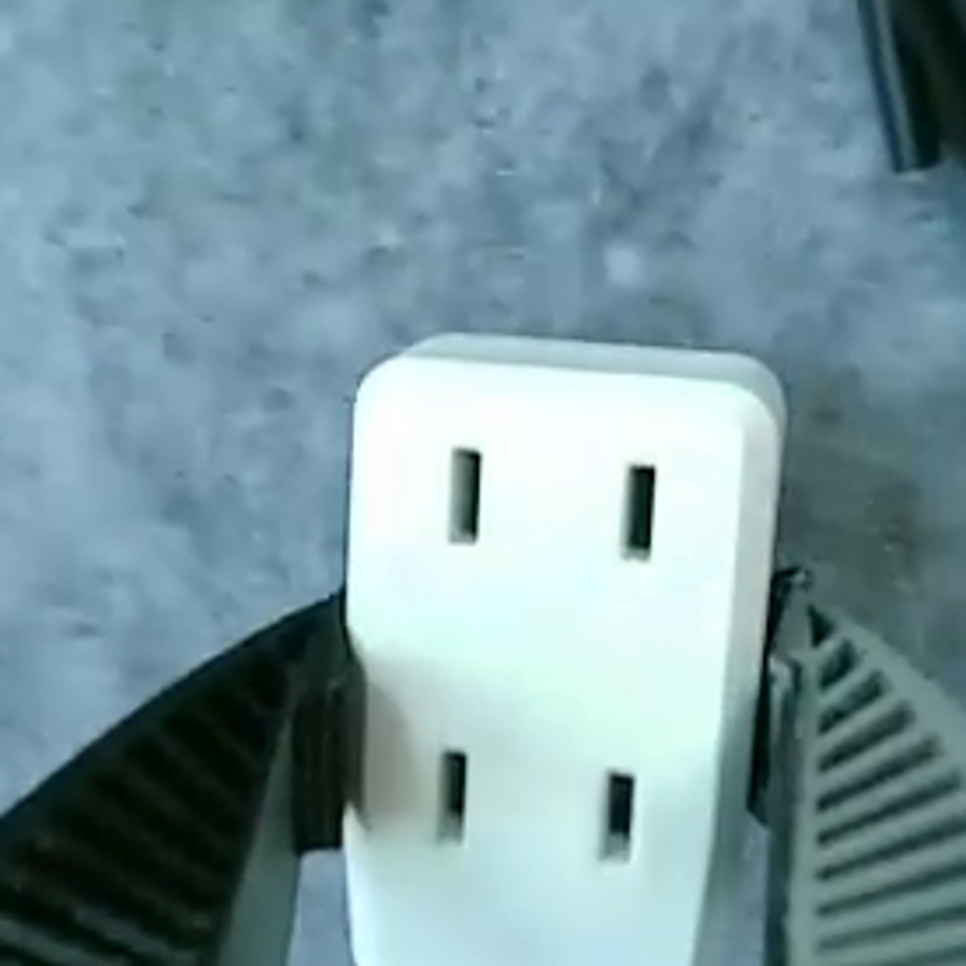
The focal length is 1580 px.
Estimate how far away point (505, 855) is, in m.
0.12
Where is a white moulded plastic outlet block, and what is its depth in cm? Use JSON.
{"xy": [565, 502], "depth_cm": 11.7}
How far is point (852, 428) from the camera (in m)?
0.13
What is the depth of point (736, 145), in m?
0.13
